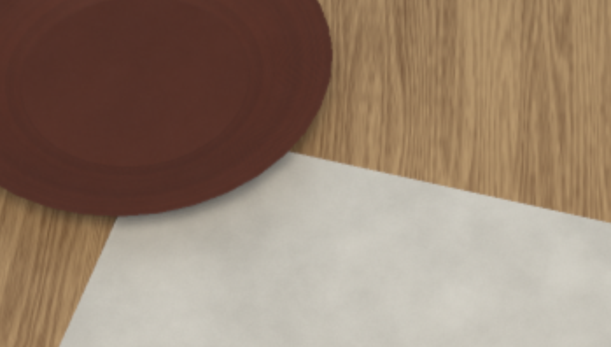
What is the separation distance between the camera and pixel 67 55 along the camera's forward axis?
3.246 feet

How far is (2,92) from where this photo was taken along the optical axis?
96.9 cm

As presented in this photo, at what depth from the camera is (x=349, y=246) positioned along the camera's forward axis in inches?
35.82

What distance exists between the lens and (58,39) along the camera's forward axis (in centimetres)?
99.7

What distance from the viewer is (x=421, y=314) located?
88.3 cm

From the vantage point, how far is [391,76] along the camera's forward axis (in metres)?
0.981
